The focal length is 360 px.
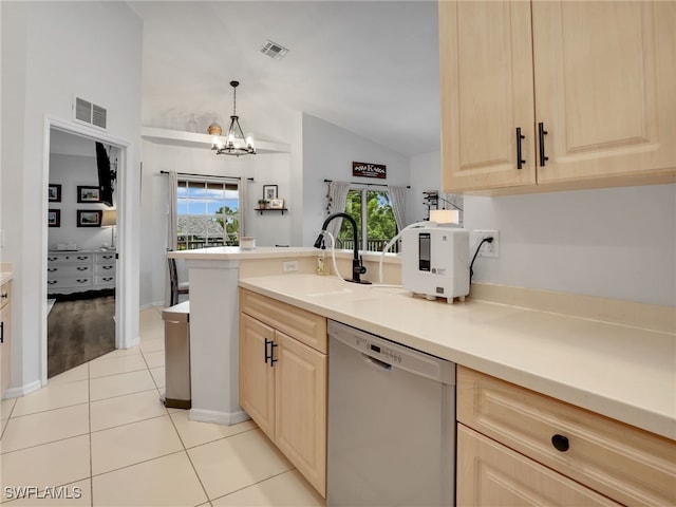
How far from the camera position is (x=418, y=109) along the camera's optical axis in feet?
17.8

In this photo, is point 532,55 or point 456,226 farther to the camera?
point 456,226

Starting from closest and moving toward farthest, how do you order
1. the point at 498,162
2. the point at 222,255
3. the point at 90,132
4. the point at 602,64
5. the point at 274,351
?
the point at 602,64 < the point at 498,162 < the point at 274,351 < the point at 222,255 < the point at 90,132

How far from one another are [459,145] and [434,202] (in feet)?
20.0

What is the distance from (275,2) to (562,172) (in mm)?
3721

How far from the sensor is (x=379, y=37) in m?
3.92

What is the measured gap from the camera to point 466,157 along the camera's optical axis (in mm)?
1252

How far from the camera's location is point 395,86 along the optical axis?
4.85m

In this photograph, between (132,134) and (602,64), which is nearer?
(602,64)

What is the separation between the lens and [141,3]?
3.64m

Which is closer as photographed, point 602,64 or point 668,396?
point 668,396

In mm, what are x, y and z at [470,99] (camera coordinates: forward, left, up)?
(1230, -458, 531)

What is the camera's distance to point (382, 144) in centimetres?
720

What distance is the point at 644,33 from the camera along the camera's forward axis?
846mm

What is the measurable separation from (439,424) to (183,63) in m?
5.57

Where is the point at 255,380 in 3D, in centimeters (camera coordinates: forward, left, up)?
(200, 47, -71)

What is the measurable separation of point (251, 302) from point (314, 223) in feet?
14.4

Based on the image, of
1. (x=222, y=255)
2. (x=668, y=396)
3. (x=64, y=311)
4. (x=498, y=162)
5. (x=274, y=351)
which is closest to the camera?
(x=668, y=396)

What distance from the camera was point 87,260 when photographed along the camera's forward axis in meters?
6.51

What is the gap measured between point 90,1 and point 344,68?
273 cm

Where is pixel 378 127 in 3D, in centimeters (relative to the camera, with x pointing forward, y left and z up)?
(636, -73, 225)

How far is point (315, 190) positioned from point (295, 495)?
521 centimetres

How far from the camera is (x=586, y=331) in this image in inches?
43.3
